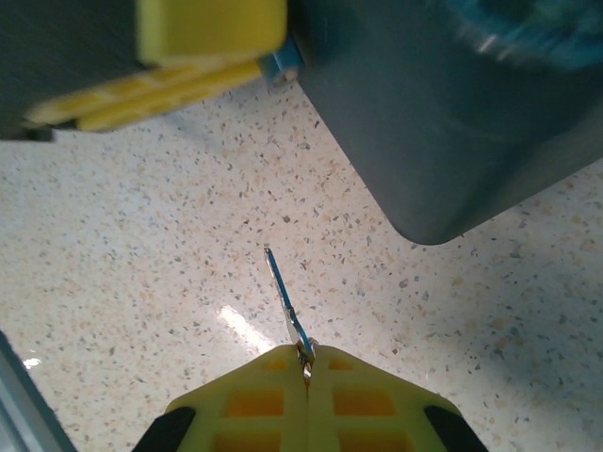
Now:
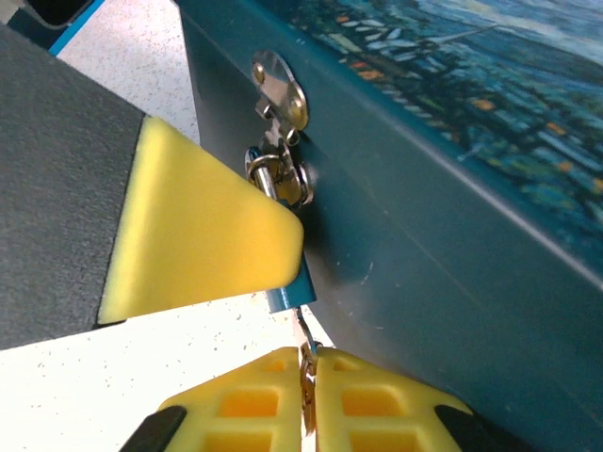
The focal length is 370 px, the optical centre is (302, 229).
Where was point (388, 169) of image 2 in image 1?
out of view
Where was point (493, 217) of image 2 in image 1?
out of view
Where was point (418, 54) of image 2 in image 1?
out of view
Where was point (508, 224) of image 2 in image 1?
out of view
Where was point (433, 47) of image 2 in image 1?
out of view
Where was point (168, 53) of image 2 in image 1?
out of view
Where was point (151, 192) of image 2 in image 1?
out of view
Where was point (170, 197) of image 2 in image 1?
out of view
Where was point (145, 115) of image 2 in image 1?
out of view
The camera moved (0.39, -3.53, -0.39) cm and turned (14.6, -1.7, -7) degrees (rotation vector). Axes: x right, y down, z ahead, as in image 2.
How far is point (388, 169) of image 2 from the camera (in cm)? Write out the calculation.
Match in image 1: out of view, so can't triangulate
Estimated depth ≈ 5.2 cm
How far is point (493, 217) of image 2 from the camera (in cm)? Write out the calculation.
Match in image 1: out of view, so can't triangulate
Estimated depth ≈ 3.9 cm
